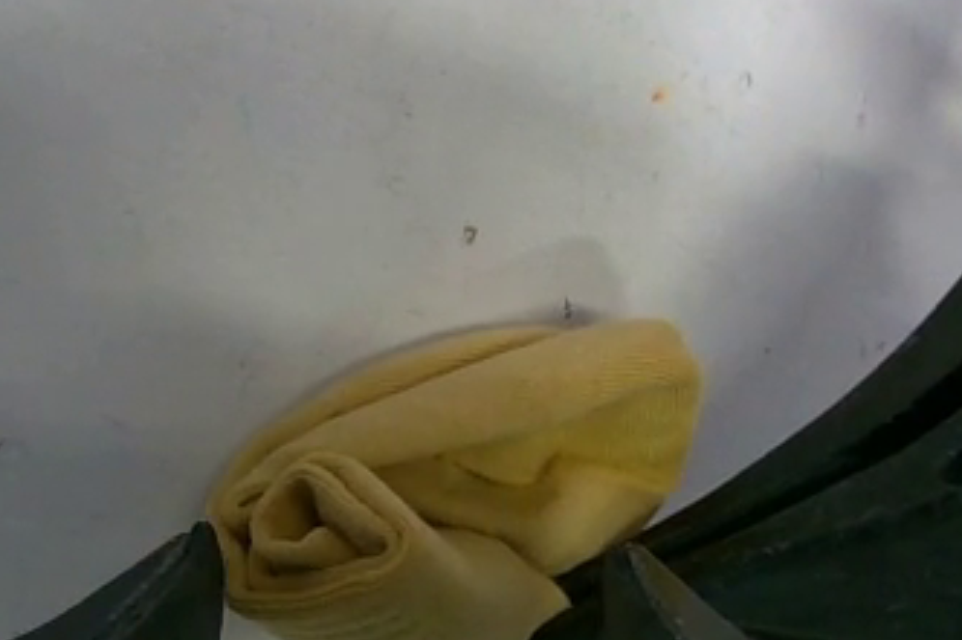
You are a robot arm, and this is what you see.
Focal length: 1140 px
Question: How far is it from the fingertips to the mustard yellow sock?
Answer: approximately 0.8 centimetres

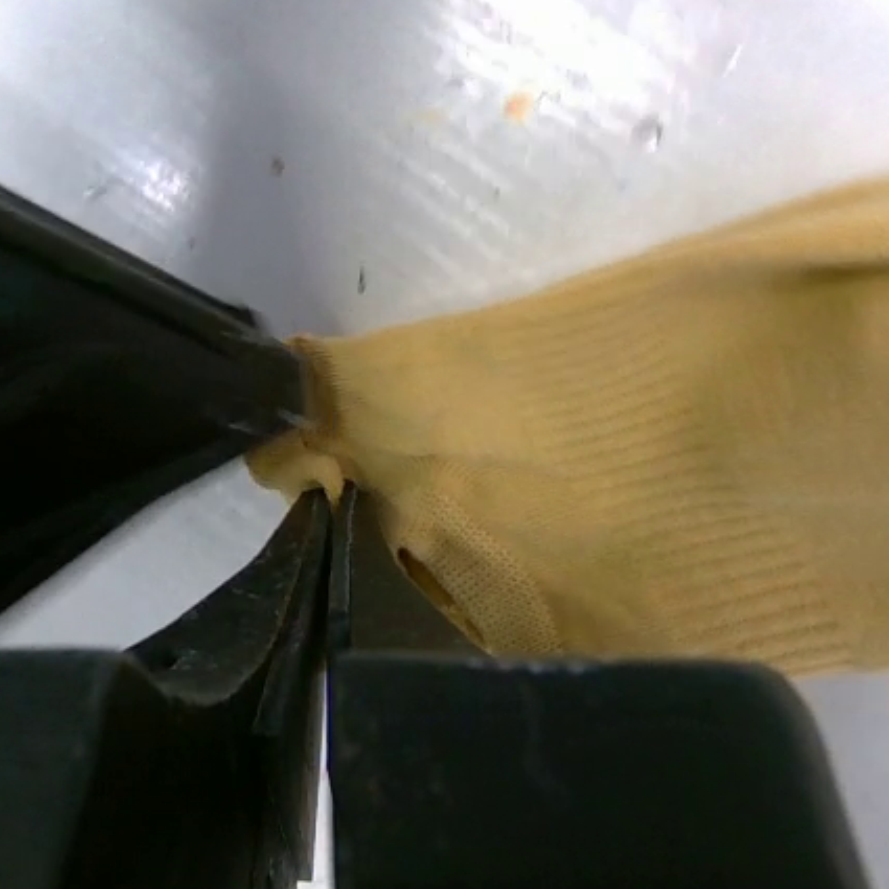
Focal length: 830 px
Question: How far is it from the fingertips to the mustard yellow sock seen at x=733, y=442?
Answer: approximately 6.7 centimetres

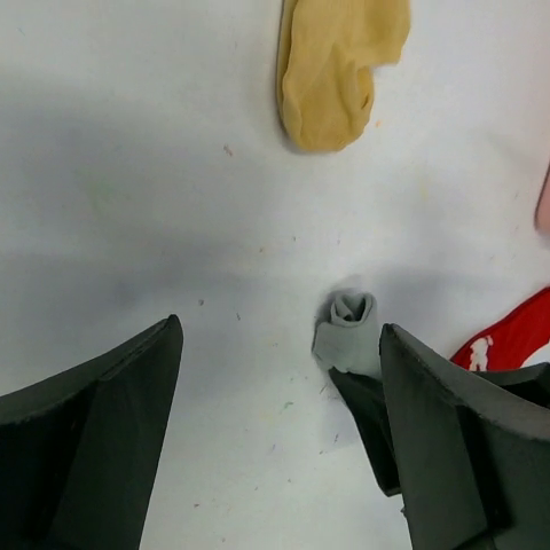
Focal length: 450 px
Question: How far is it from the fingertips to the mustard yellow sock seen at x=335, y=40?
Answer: approximately 15.3 centimetres

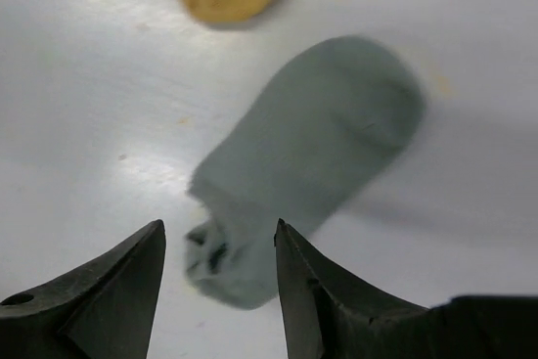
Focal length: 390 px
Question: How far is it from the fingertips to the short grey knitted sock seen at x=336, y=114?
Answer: approximately 9.4 centimetres

